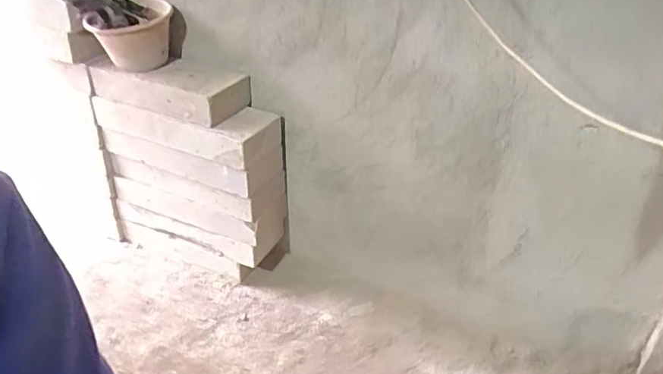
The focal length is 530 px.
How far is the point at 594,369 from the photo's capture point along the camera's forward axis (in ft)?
4.99

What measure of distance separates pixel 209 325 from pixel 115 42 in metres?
0.93

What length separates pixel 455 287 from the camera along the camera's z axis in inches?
67.37

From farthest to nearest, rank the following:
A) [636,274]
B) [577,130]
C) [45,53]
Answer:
[45,53] > [636,274] > [577,130]

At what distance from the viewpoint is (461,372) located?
157.3 cm

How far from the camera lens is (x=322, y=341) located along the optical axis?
1658 mm

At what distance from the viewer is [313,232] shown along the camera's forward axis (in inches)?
75.63

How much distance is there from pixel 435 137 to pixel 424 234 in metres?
0.32

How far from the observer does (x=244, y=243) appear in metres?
1.76

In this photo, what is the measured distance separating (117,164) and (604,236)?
1555 mm

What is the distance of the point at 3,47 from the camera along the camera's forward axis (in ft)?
5.86

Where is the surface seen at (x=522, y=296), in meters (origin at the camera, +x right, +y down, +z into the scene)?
(0.578, 0.331, 1.606)

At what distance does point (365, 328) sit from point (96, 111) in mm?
1132

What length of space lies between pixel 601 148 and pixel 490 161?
0.30 m

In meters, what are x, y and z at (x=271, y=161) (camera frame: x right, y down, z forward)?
(-0.191, -0.080, 1.708)

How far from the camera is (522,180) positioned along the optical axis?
1464mm

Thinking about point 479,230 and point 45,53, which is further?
point 45,53

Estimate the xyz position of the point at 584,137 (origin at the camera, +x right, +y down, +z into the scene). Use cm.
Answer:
(62.0, -12.1, 129.7)

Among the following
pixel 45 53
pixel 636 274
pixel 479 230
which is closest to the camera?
pixel 636 274

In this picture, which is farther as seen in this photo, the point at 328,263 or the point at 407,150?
the point at 328,263

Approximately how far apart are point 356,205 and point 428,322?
0.47 meters

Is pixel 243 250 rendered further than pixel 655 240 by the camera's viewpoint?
Yes

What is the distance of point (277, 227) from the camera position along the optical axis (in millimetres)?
1862
